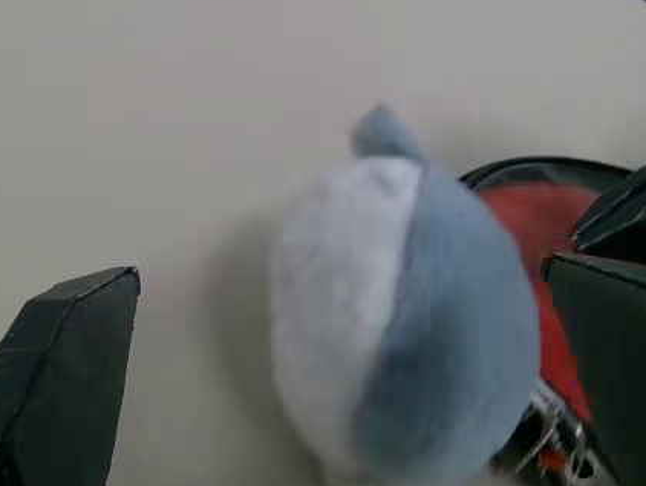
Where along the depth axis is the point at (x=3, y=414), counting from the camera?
6.0 cm

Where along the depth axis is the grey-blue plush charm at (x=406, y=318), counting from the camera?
12.0 cm

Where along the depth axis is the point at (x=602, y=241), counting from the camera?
17.4 cm

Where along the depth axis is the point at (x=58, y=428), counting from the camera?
6.8 cm

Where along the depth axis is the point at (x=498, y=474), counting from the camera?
16.4 cm

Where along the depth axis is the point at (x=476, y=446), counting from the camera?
12.3 cm

